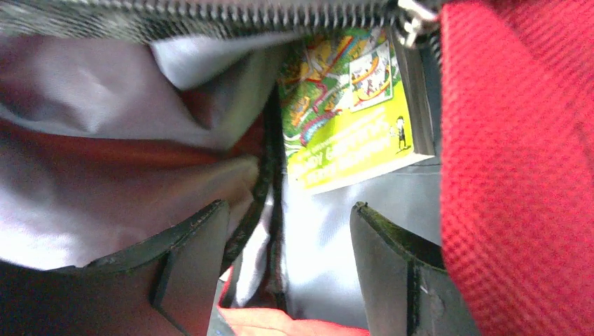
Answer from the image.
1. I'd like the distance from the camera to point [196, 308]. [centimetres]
10.3cm.
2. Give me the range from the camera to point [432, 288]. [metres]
0.063m.
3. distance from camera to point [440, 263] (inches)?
2.9in.
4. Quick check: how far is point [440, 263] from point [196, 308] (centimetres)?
7.9cm.
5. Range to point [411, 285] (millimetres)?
74mm.
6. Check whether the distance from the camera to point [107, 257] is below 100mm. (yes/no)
Yes.
